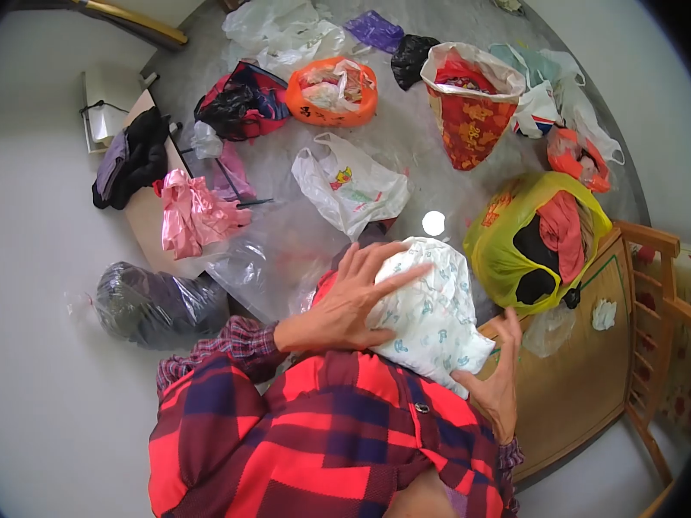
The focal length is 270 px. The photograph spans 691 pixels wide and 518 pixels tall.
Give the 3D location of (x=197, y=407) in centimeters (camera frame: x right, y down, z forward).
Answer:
(-11.7, 12.0, 16.6)

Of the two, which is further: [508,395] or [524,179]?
[524,179]

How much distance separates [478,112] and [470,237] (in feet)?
1.847

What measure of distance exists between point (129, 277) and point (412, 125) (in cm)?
125.8

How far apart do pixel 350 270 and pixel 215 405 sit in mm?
210

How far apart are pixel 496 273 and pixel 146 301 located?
108.5 cm

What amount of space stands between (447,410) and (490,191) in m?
1.112

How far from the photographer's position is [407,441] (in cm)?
17.1

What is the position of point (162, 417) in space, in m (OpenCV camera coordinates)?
(-0.176, 0.156, 0.181)

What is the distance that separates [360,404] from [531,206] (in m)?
0.775

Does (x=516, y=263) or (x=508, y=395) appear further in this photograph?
(x=516, y=263)

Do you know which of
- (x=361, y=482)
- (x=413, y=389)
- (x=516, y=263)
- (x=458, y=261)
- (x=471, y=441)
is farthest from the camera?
(x=516, y=263)

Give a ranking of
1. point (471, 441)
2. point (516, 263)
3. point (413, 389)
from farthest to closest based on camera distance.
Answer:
point (516, 263)
point (413, 389)
point (471, 441)

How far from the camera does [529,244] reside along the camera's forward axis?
2.109 ft

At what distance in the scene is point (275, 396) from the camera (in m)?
0.234

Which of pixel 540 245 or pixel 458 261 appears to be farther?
pixel 540 245

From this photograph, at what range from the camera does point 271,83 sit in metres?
1.078

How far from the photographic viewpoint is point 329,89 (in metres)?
0.876

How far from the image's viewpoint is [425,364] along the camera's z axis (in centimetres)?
30.2

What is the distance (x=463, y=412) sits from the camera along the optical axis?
8.79 inches

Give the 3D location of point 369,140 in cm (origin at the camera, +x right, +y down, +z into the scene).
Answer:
(11.3, -53.2, 111.3)

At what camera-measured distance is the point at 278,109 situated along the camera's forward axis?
107.7cm

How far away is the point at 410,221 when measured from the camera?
3.900ft
